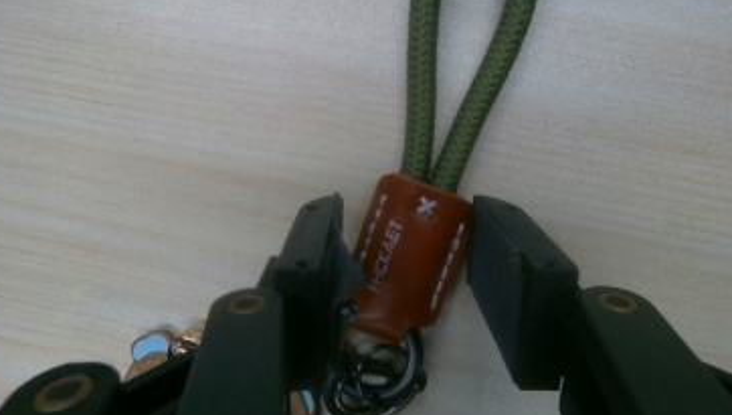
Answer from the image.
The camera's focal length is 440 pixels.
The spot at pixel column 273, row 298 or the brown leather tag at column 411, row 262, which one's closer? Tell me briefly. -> The spot at pixel column 273, row 298, it seems.
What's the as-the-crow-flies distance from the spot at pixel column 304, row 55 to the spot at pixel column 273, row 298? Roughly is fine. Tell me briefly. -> 3 inches or so.
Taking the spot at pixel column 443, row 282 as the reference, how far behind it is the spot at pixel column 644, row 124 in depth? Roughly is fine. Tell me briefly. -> Something like 1 inch.
